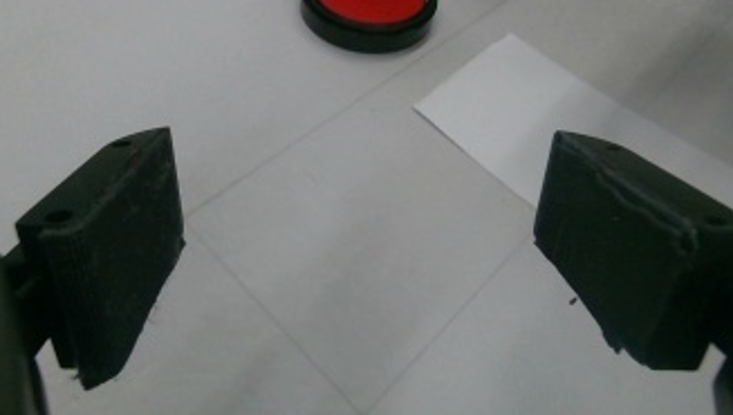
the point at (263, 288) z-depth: 16 centimeters.
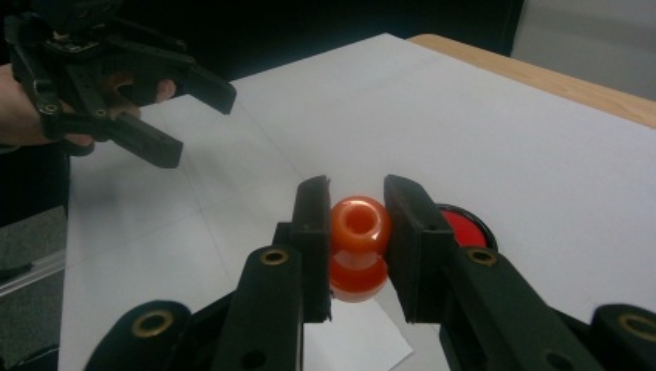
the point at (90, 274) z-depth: 25 centimeters.
